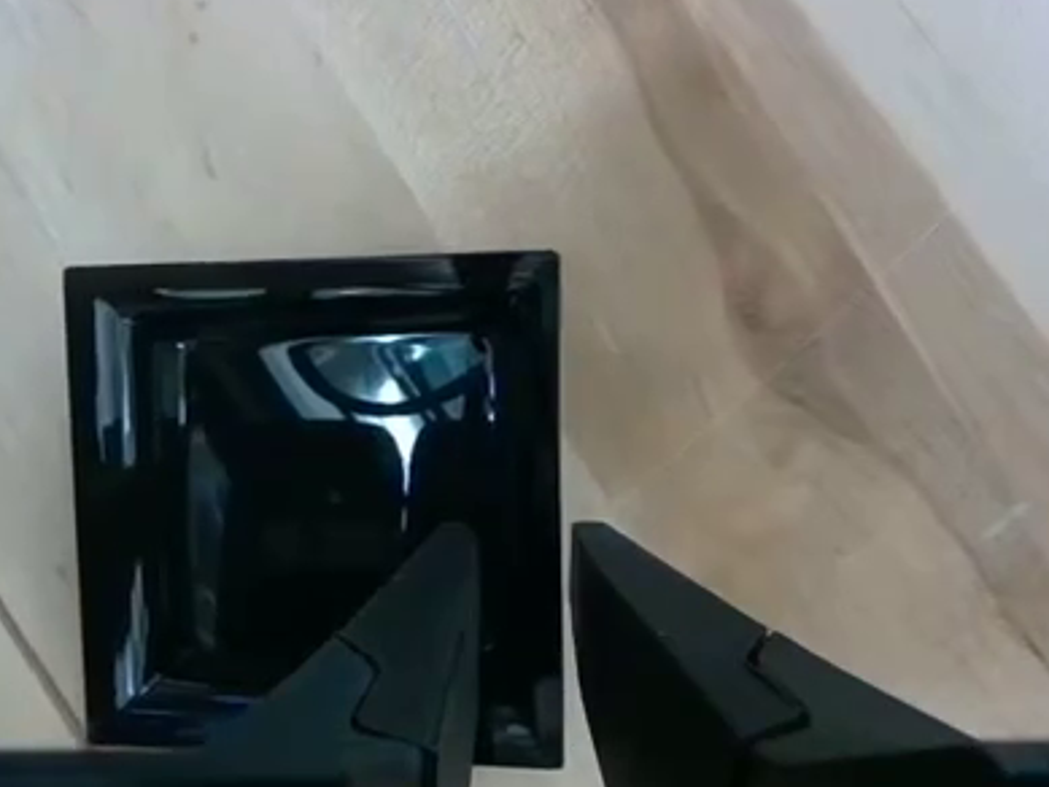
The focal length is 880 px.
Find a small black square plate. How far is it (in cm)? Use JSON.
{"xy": [316, 397], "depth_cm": 11.6}
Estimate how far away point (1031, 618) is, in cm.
11.2
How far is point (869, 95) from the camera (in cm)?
11.1
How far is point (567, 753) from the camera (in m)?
0.122
